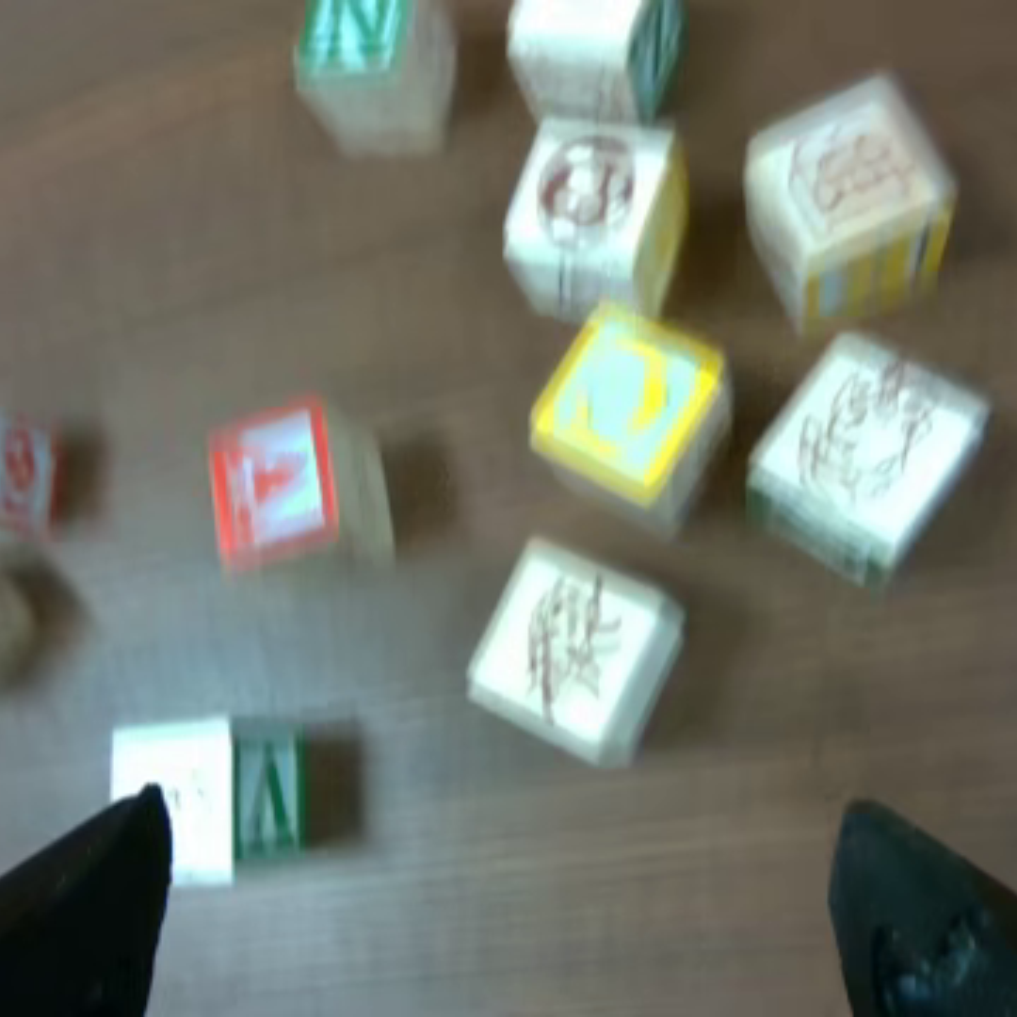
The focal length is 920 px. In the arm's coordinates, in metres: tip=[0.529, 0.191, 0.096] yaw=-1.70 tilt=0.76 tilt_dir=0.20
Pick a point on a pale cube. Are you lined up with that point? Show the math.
Pale cube: at (586, 631)
Going straight down, the gripper lands at: (648, 809)
Offset right in the image ≈ -0.006 m
Offset up in the image ≈ 0.032 m
Image right, in the arm's axes = (cos(yaw), sin(yaw)) = (cos(-1.70), sin(-1.70)) = (-0.129, -0.992)
Image up, in the arm's axes = (-sin(yaw), cos(yaw)) = (0.992, -0.129)
Move = offset right × image right + offset up × image up = -0.006 × (-0.129, -0.992) + 0.032 × (0.992, -0.129) = (0.033, 0.002) m
Target = tip + move = (0.529, 0.191) + (0.033, 0.002) = (0.562, 0.193) m
Length of the move = √(0.033² + 0.002²) = 0.033 m
Lined up (within 0.02 m)? 0.033 ≥ 0.02, so no
